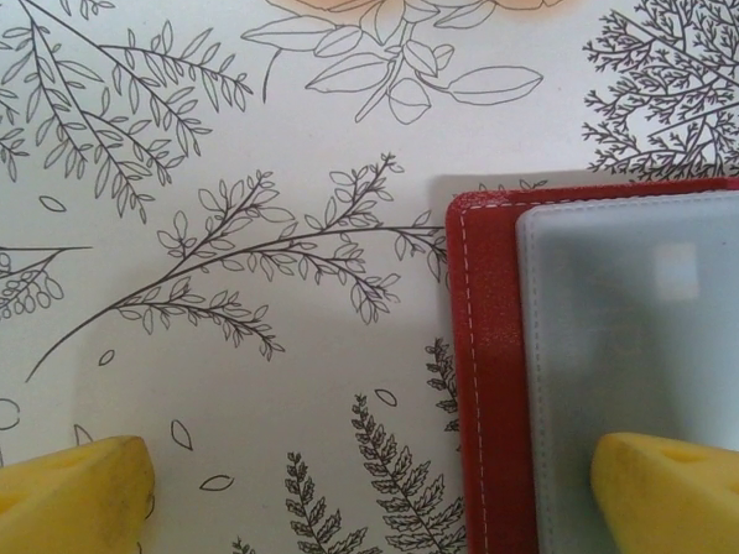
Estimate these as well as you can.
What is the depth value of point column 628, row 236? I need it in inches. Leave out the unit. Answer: 3.7
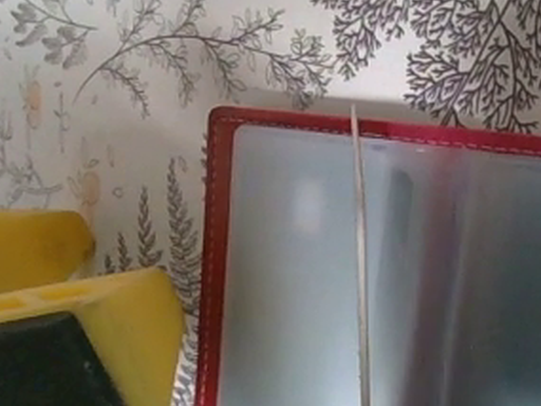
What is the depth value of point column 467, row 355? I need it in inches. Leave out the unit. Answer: 5.2
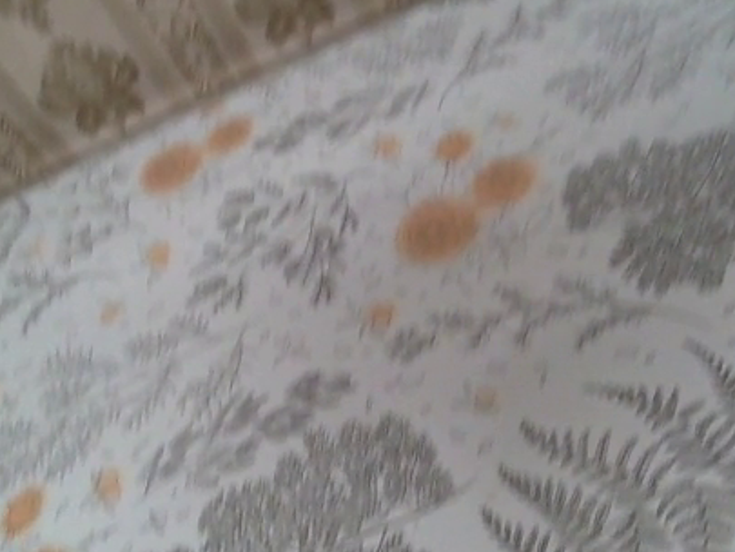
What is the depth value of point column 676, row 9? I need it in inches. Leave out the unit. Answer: 15.1
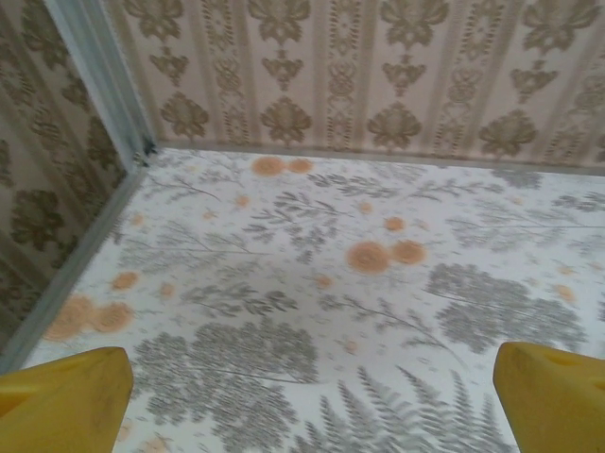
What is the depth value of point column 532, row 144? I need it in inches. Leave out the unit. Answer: 18.2
